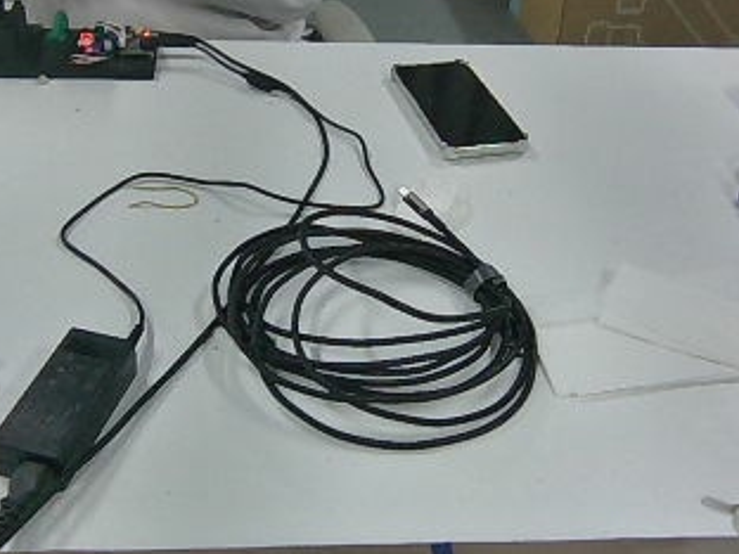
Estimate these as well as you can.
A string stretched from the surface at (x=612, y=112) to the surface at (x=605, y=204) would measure 15.9 centimetres.
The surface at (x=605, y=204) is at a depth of 89.5 centimetres.
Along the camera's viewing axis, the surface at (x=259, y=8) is 132.7 centimetres out.
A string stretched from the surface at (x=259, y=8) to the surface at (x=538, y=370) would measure 74.9 centimetres.
